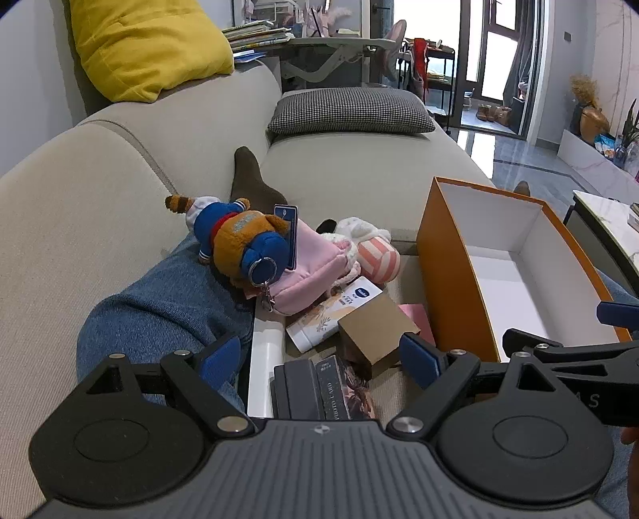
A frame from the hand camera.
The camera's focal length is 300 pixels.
Tell me if the spot at (x=122, y=163) is nearer to the camera than 20 cm.
Answer:
no
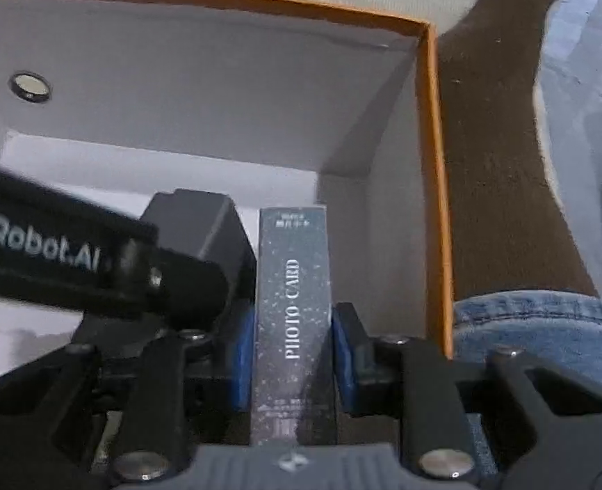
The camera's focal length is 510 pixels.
Tell me if the spot at (x=581, y=83) is nearer to the camera than 200 cm.
Answer:
yes
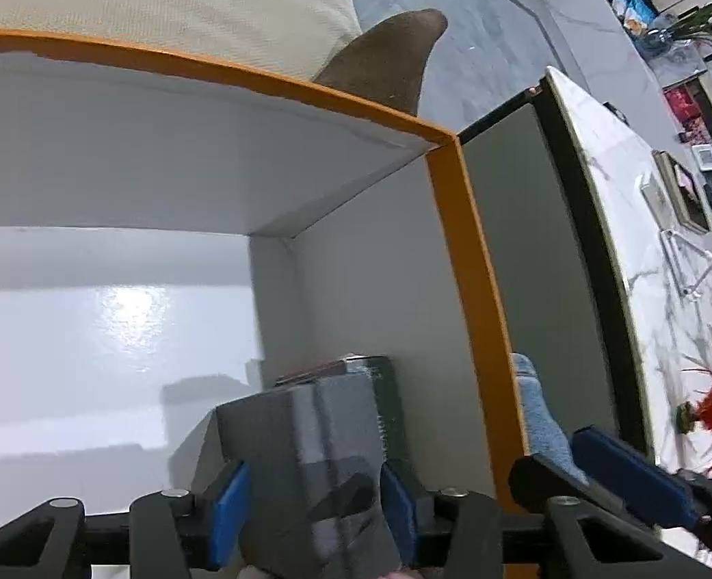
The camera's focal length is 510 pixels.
Tell me if the spot at (x=418, y=330) is nearer to the camera than 30 cm.
Answer:
yes
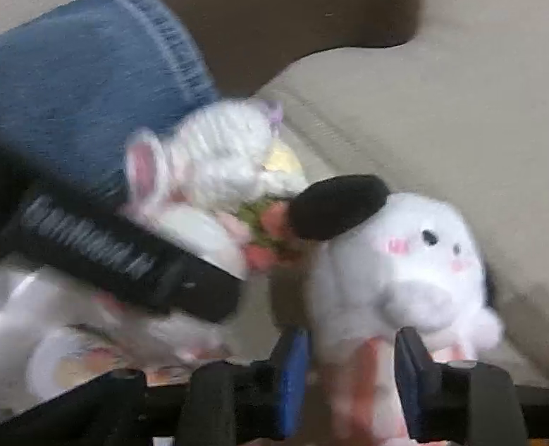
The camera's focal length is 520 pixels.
Tell me if the spot at (x=150, y=30) is nearer to the camera than 60 cm.
Answer:
yes
